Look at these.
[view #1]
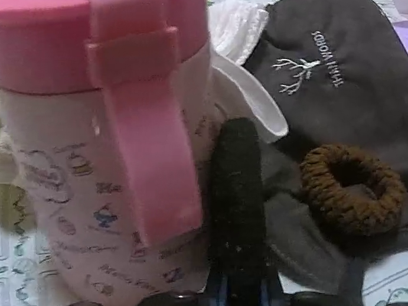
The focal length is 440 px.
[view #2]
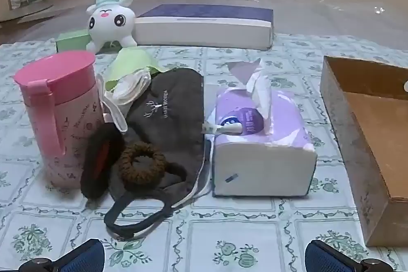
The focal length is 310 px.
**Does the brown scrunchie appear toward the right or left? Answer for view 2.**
left

